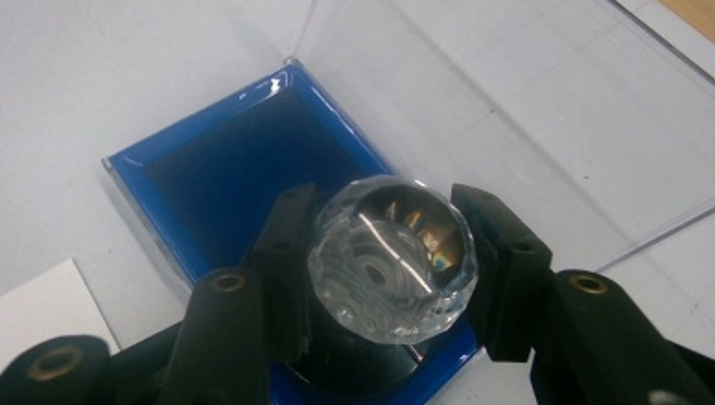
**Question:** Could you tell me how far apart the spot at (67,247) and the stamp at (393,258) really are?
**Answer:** 127 mm.

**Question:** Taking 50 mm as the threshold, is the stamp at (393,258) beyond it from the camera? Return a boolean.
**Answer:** True

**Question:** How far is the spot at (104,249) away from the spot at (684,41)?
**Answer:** 321 mm.

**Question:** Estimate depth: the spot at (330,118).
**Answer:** 162 mm.

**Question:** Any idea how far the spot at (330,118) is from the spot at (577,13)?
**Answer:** 175 mm.

